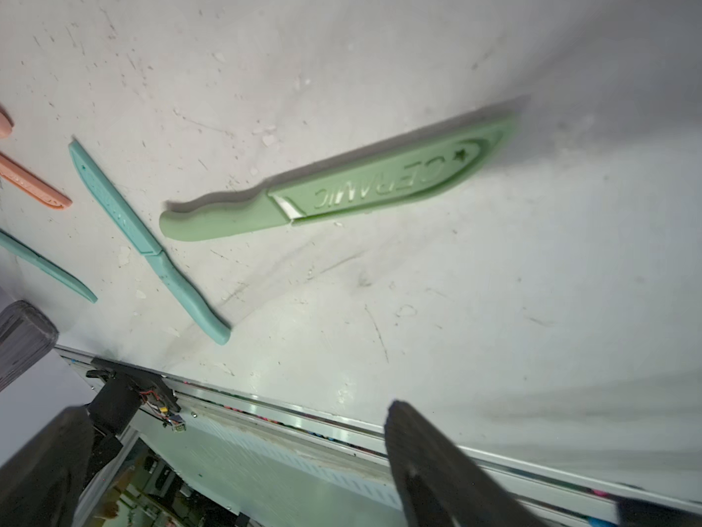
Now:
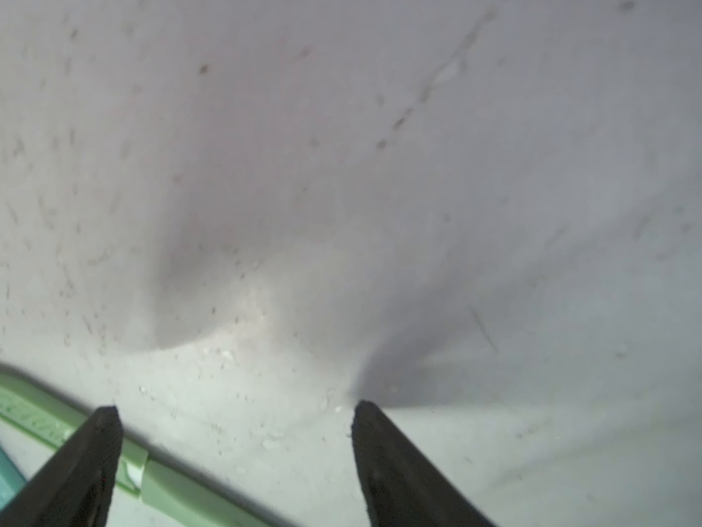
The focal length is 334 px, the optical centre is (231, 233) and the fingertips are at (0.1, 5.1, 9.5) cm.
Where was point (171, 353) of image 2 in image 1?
[184, 68]
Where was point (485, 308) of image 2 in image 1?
out of view
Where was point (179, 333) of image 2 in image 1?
[184, 46]
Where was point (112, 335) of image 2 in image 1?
[146, 65]
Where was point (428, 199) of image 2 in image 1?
out of view
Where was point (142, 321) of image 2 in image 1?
[160, 42]
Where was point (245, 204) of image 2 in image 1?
out of view
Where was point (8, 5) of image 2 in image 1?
out of view
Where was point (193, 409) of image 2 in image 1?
[211, 119]
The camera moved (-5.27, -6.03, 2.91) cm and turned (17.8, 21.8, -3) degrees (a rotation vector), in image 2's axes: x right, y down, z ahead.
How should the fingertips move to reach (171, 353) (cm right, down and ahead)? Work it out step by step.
Same point in image 1: (184, 68)
Lens distortion: small, but non-square pixels can throw off triangulation
Depth ≈ 11.0 cm
Right of the camera ≈ -2.0 cm
Down from the camera ≈ 3.7 cm
From the fingertips = (right, down, depth) − fingertips = (-2.0, 3.7, 11.0) − (0.1, 5.1, 9.5) = (-2.1, -1.4, 1.5) cm
Between the fingers? no
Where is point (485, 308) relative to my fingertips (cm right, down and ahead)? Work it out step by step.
Same point in image 1: out of view, so can't triangulate
Depth ≈ 8.3 cm
Right of the camera = (x − centre x) × depth / focal length = (485 − 231) × 8.3 / 334 = 6.3 cm
Down from the camera = (y − centre y) × depth / focal length = (308 − 233) × 8.3 / 334 = 1.9 cm
From the fingertips = (right, down, depth) − fingertips = (6.3, 1.9, 8.3) − (0.1, 5.1, 9.5) = (6.2, -3.2, -1.2) cm
Between the fingers? no
